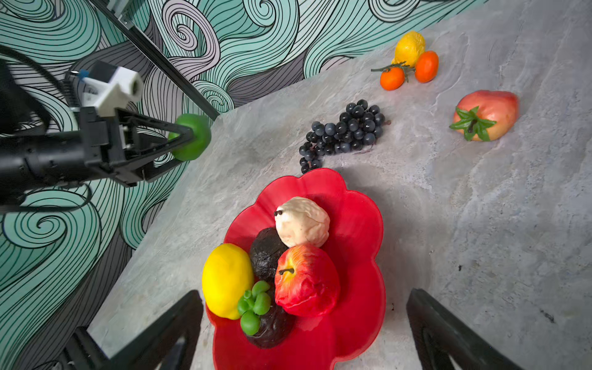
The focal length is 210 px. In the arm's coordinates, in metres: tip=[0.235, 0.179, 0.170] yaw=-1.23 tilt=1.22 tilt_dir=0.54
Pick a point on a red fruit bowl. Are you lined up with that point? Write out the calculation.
Red fruit bowl: pixel (327, 339)
Where the gripper would land if lowered vertically: (371, 333)
Gap right in the image: about -0.051 m
Gap up in the image: about 0.000 m
Image right, in the arm's axes = (cos(yaw), sin(yaw)) = (cos(-1.23), sin(-1.23)) = (0.334, -0.942)
Image up, in the arm's axes = (-sin(yaw), cos(yaw)) = (0.942, 0.334)
Move = gap right * image right + gap up * image up = -0.051 * (0.334, -0.942) + 0.000 * (0.942, 0.334) = (-0.017, 0.048) m
New position = tip + move = (0.235, 0.179) + (-0.017, 0.048) = (0.218, 0.227) m
Distance to move = sqrt((-0.017)^2 + 0.048^2) = 0.051 m
Lined up (within 0.02 m)? 0.051 >= 0.02, so no
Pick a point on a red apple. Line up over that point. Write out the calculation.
Red apple: pixel (307, 278)
Where the gripper would land if lowered vertically: (371, 333)
Gap right in the image: about -0.049 m
Gap up in the image: about 0.043 m
Image right, in the arm's axes = (cos(yaw), sin(yaw)) = (cos(-1.23), sin(-1.23)) = (0.334, -0.942)
Image up, in the arm's axes = (-sin(yaw), cos(yaw)) = (0.942, 0.334)
Move = gap right * image right + gap up * image up = -0.049 * (0.334, -0.942) + 0.043 * (0.942, 0.334) = (0.024, 0.061) m
New position = tip + move = (0.235, 0.179) + (0.024, 0.061) = (0.259, 0.240) m
Distance to move = sqrt(0.024^2 + 0.061^2) = 0.066 m
Lined up before moving (within 0.02 m)? 0.066 >= 0.02, so no
